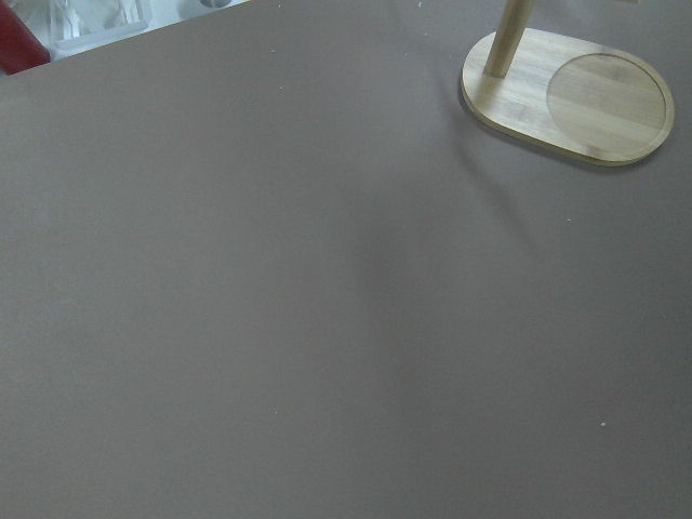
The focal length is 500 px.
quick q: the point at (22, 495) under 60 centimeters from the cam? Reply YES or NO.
YES

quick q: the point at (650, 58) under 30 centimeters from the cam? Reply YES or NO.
NO

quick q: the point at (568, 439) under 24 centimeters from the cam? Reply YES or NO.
NO

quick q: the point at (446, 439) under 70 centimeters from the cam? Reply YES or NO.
YES

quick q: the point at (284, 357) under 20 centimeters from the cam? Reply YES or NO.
NO

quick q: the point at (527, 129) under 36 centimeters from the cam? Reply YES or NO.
NO

